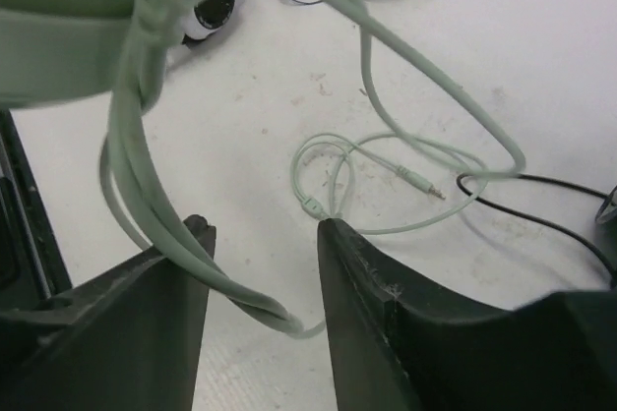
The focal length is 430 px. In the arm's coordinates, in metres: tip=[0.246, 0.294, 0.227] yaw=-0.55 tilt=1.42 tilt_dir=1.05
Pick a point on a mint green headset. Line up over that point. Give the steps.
Mint green headset: pixel (11, 23)
Going straight down, the gripper lands at: (264, 226)
Error right in the picture ≈ -0.017 m
Error up in the picture ≈ -0.008 m, ignoring height (the point only appears above the landing spot because of the viewpoint)
Picture right, in the arm's axes = (cos(yaw), sin(yaw)) = (cos(-0.55), sin(-0.55)) = (0.853, -0.523)
Picture up, in the arm's axes = (-sin(yaw), cos(yaw)) = (0.523, 0.853)
Move = error right × picture right + error up × picture up = -0.017 × (0.853, -0.523) + (-0.008) × (0.523, 0.853) = (-0.019, 0.002) m
New position = tip + move = (0.246, 0.294) + (-0.019, 0.002) = (0.227, 0.296) m
Distance to move = √((-0.019)² + 0.002²) = 0.019 m
Lined up to begin with (within 0.02 m)? 0.019 < 0.02, so yes
